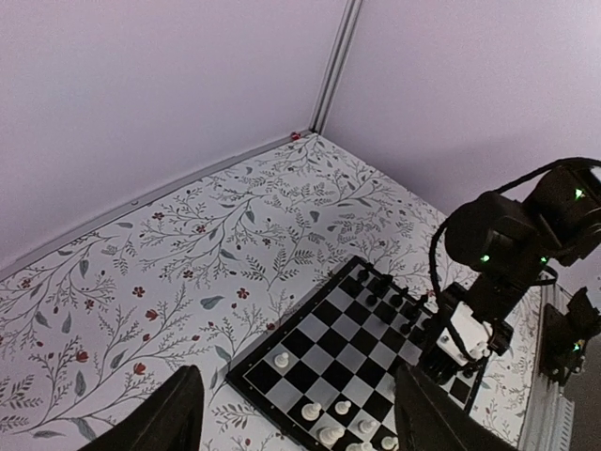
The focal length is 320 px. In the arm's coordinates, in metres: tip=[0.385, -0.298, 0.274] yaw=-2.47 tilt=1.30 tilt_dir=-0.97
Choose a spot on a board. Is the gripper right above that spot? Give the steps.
Board: pixel (345, 345)
Where the gripper would land: below the picture
Error right in the picture ≈ 0.123 m
Error up in the picture ≈ 0.147 m
Picture right, in the arm's axes = (cos(yaw), sin(yaw)) = (cos(-2.47), sin(-2.47)) = (-0.783, -0.622)
Picture up, in the arm's axes = (-sin(yaw), cos(yaw)) = (0.622, -0.783)
Move = error right * picture right + error up * picture up = 0.123 * (-0.783, -0.622) + 0.147 * (0.622, -0.783) = (-0.005, -0.192) m
Target = tip + move = (0.385, -0.298) + (-0.005, -0.192) = (0.380, -0.490) m
Distance to move = sqrt((-0.005)^2 + (-0.192)^2) = 0.192 m
Lined up (within 0.02 m)? 0.192 >= 0.02, so no
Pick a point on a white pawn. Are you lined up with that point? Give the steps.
White pawn: pixel (329, 436)
Where the gripper would land: below the picture
Error right in the picture ≈ 0.096 m
Error up in the picture ≈ 0.028 m
Picture right, in the arm's axes = (cos(yaw), sin(yaw)) = (cos(-2.47), sin(-2.47)) = (-0.783, -0.622)
Picture up, in the arm's axes = (-sin(yaw), cos(yaw)) = (0.622, -0.783)
Move = error right * picture right + error up * picture up = 0.096 * (-0.783, -0.622) + 0.028 * (0.622, -0.783) = (-0.058, -0.082) m
Target = tip + move = (0.385, -0.298) + (-0.058, -0.082) = (0.327, -0.380) m
Distance to move = sqrt((-0.058)^2 + (-0.082)^2) = 0.100 m
Lined up (within 0.02 m)? 0.100 >= 0.02, so no
